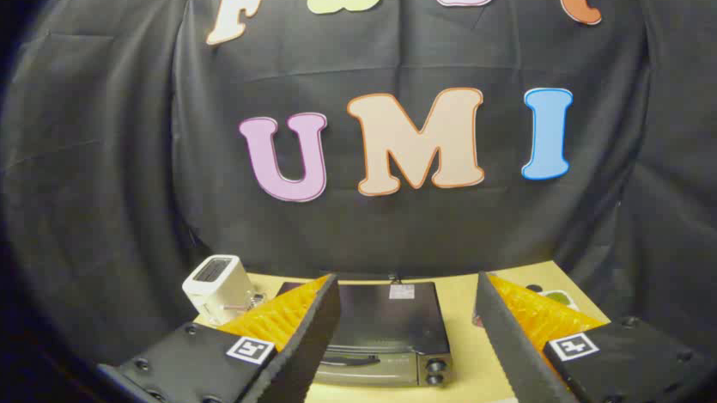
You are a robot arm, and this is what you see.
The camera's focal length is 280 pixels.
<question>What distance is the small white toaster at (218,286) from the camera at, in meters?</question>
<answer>I'd say 0.630 meters.</answer>
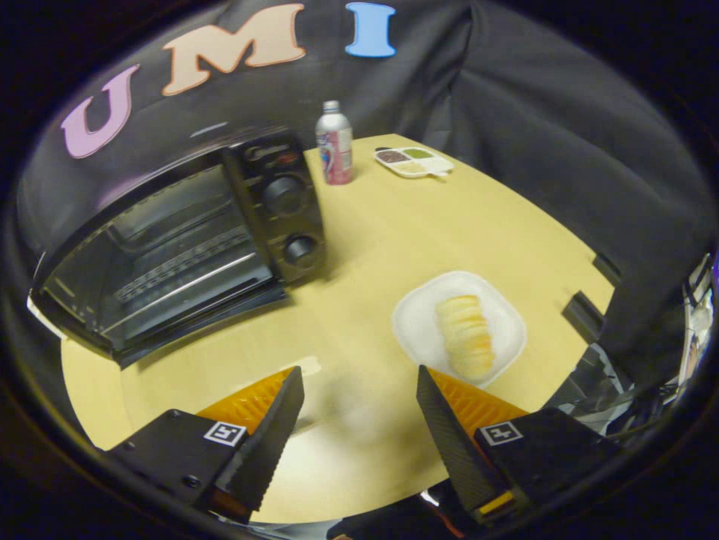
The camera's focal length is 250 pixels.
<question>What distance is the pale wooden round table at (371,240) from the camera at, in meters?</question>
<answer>I'd say 0.341 meters.</answer>
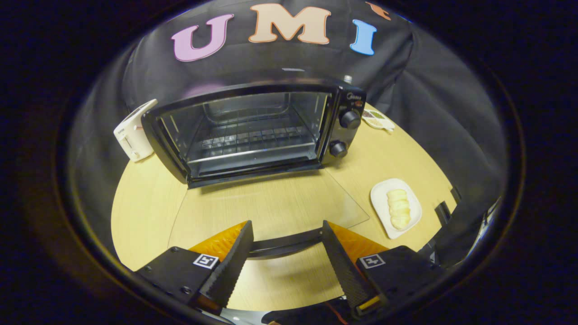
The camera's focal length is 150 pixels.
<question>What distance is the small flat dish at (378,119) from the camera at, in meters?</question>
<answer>I'd say 0.499 meters.</answer>
